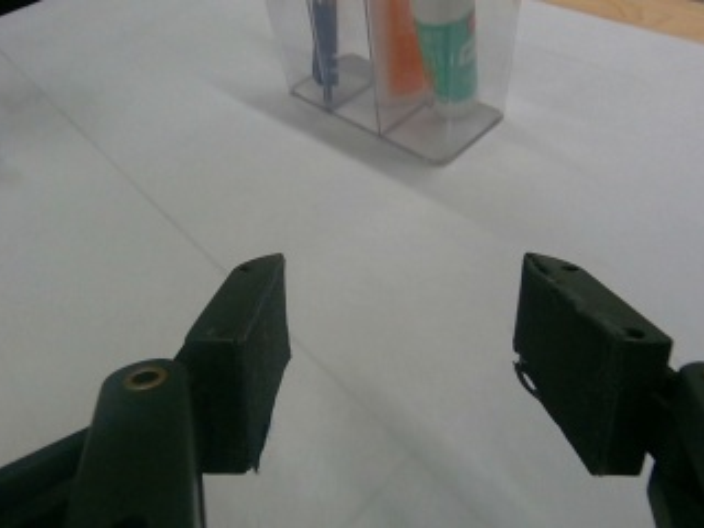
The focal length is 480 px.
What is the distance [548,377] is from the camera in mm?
90

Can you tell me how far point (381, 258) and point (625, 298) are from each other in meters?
0.098

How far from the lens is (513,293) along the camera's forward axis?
0.624 ft

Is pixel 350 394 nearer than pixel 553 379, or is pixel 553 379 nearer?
pixel 553 379

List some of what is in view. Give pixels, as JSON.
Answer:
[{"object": "clear compartmented holder", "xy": [394, 67]}]

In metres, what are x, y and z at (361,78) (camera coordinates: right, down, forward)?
(0.005, -0.094, 0.241)

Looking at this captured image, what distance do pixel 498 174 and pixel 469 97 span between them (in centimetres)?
3.9

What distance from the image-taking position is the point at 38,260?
23.8 centimetres

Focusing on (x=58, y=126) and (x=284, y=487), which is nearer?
(x=284, y=487)

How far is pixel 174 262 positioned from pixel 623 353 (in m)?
0.198

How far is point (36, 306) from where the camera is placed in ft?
0.716

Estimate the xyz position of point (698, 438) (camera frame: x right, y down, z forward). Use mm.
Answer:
(44, 22, 60)

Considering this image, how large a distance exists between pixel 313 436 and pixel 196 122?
21.6cm

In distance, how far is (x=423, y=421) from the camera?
163 millimetres

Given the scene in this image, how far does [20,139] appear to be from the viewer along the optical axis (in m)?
0.312

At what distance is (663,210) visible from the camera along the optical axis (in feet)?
0.678

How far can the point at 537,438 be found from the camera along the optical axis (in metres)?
0.154

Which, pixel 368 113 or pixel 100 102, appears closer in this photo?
pixel 368 113
